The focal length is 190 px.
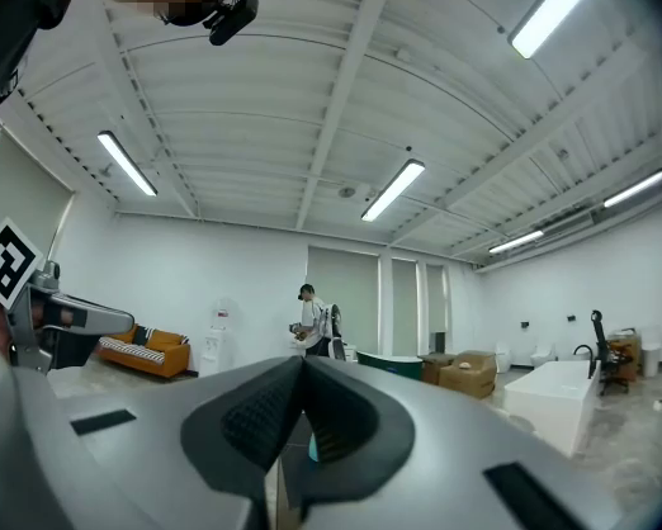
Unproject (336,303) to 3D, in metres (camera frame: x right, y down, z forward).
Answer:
(0.109, 0.701, 3.435)

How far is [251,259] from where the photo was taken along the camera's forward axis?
3067 mm

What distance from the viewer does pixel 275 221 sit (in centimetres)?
322.9

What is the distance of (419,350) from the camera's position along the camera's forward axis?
142.46 inches

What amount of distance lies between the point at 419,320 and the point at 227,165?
4293mm

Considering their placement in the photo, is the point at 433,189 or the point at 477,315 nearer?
the point at 433,189

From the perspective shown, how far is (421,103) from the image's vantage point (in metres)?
1.27

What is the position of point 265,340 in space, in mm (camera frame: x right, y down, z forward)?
(-1017, 1204, 2794)

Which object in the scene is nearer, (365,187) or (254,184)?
(365,187)

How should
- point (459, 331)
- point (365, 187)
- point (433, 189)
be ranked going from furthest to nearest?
point (459, 331)
point (433, 189)
point (365, 187)

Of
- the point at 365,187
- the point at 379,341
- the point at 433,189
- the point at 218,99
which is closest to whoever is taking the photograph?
the point at 218,99

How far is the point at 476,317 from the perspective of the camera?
411.2cm

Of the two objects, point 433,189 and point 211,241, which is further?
point 211,241

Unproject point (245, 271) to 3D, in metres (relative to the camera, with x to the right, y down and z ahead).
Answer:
(-1.419, 0.117, 2.979)

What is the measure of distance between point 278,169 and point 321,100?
36.62 inches

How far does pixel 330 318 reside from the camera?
226.8cm

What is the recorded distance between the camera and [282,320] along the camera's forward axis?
2.96 m

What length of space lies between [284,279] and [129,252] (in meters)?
2.96

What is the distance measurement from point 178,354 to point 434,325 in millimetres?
4746

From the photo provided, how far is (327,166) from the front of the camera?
6.888 ft

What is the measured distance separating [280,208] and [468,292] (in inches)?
184.23

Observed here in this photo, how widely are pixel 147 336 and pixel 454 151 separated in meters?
4.84

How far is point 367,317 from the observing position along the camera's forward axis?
3.55 meters
